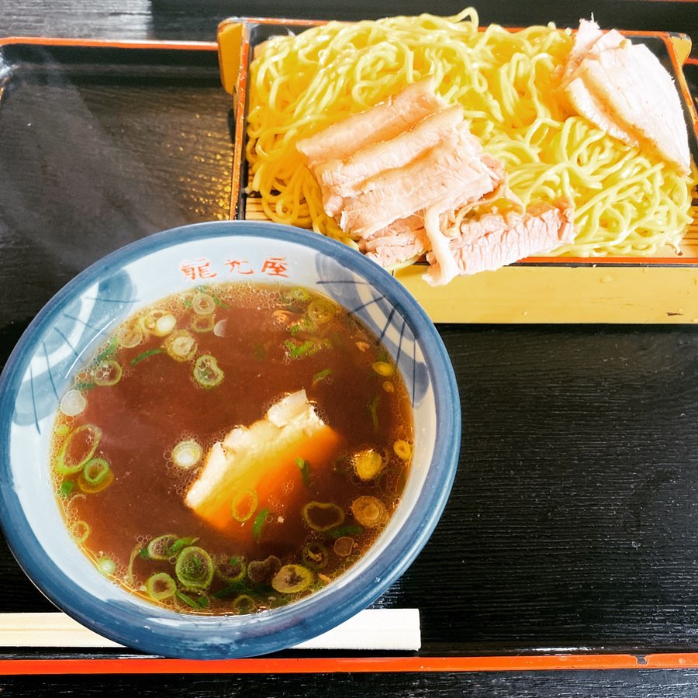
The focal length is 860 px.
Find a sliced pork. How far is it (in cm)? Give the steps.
Position in the image: (422, 185)
Edge pixels: (340, 221), (492, 160)
Size in the image = sqrt((492 - 340)^2 + (221 - 160)^2) = 164 px
True size ≈ 6.4 cm
Depth = focal length * true size / size in the image = 860 * 6.4 / 164 = 33.6 cm
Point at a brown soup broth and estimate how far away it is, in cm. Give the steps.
Position in the image: (203, 414)
Edge pixels: (63, 510), (402, 380)
Size in the image = sqrt((402 - 63)^2 + (510 - 380)^2) = 363 px
True size ≈ 12.1 cm
Depth = focal length * true size / size in the image = 860 * 12.1 / 363 = 28.7 cm
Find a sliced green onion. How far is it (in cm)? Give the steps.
Position in the image: (82, 449)
Edge pixels: (60, 474), (95, 426)
Size in the image = sqrt((95 - 60)^2 + (474 - 426)^2) = 59 px
True size ≈ 1.9 cm
Depth = focal length * true size / size in the image = 860 * 1.9 / 59 = 27.7 cm
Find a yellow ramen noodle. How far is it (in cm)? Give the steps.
Position in the image: (492, 107)
Edge pixels: (253, 70), (690, 181)
Size in the image = sqrt((690 - 253)^2 + (181 - 70)^2) = 451 px
True size ≈ 19.8 cm
Depth = focal length * true size / size in the image = 860 * 19.8 / 451 = 37.8 cm
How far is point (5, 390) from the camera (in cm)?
26.4
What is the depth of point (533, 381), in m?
0.354
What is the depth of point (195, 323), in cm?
30.8
